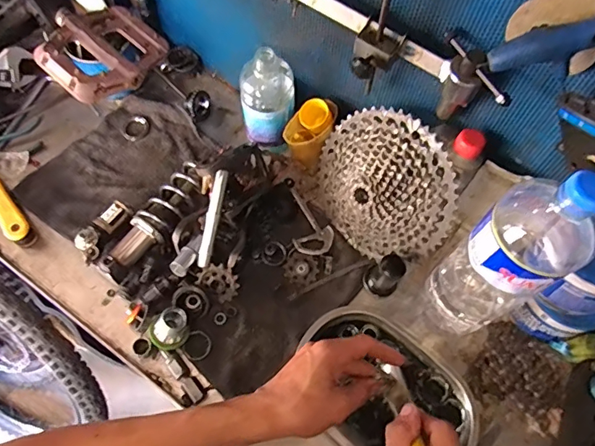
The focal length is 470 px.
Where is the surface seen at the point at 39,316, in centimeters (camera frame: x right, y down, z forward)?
(-49.0, 17.8, 88.4)

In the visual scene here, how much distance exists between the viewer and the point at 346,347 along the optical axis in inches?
17.99

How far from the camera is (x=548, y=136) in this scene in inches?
19.91

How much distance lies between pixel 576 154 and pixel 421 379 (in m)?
0.306

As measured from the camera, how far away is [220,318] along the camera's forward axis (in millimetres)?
602

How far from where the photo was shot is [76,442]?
37.2 cm

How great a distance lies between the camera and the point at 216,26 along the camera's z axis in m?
0.691

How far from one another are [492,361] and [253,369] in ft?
0.986

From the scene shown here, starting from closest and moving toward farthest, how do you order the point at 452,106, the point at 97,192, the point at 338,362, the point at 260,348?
1. the point at 338,362
2. the point at 452,106
3. the point at 260,348
4. the point at 97,192

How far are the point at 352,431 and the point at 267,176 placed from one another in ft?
1.114

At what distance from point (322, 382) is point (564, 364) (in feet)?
1.166

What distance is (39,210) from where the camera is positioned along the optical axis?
65.5 cm

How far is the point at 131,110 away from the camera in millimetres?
742

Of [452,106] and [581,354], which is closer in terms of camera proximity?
[452,106]

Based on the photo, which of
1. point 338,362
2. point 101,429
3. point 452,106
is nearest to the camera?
point 101,429

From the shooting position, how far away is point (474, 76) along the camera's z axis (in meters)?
0.469

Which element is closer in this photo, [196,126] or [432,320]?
[432,320]

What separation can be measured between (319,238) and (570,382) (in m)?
0.360

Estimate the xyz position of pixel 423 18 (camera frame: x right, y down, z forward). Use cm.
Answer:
(12.9, -21.0, 48.8)

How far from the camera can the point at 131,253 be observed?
0.608 metres

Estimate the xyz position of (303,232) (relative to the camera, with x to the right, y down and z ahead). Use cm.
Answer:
(0.7, 1.3, 65.9)

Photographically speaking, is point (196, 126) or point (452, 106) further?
point (196, 126)

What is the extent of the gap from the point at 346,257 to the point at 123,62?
14.65 inches
